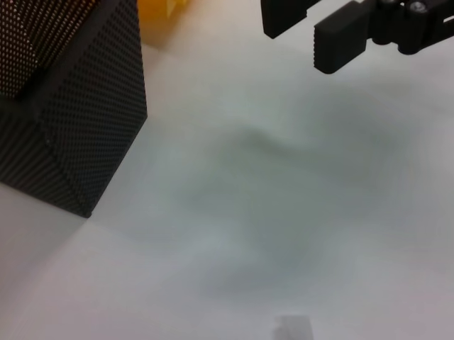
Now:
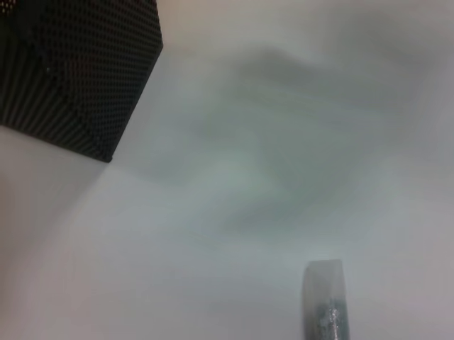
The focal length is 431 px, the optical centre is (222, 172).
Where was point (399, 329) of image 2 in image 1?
out of view
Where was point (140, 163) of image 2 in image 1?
[117, 221]
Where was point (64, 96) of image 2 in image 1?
[58, 162]
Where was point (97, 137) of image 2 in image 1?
[81, 196]
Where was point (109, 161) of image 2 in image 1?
[88, 216]
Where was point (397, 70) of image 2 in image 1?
[350, 151]
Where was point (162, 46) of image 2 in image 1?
[146, 117]
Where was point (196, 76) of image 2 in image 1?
[175, 144]
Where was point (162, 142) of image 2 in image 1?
[139, 201]
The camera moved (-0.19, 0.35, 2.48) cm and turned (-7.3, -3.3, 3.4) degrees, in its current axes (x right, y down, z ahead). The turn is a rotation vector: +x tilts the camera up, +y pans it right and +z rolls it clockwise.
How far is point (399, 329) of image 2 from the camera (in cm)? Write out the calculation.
Same point in image 1: out of view, so can't triangulate
Estimated depth ≈ 19.2 cm
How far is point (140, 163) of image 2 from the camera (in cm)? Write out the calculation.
Same point in image 1: (117, 221)
Lens distortion: small
Corrected for the turn = (117, 221) rotated by (7.3, 3.3, -3.4) degrees = (145, 171)
Disparity in y = 171 − 163 = 8 px, too small to triangulate
Estimated depth ≈ 21.3 cm
